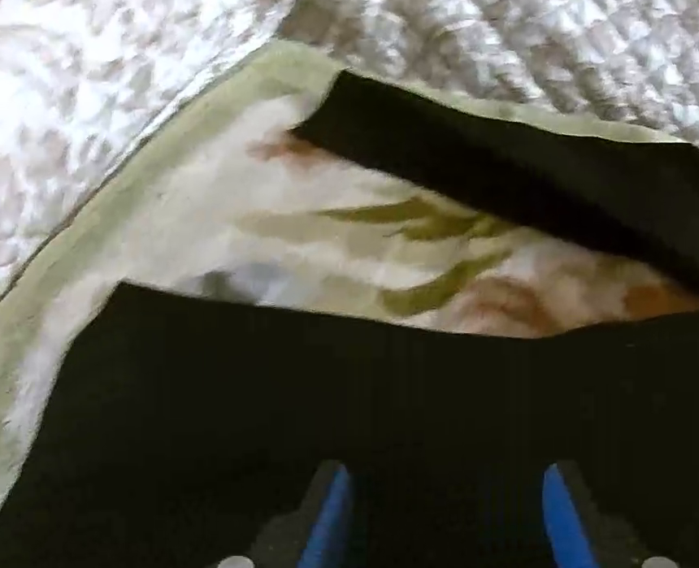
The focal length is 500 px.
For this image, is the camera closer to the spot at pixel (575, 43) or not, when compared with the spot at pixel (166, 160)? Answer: no
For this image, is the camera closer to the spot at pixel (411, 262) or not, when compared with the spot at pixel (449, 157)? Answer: yes
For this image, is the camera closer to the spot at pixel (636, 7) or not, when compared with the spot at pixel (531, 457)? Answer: no
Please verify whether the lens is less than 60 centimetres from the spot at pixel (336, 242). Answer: yes
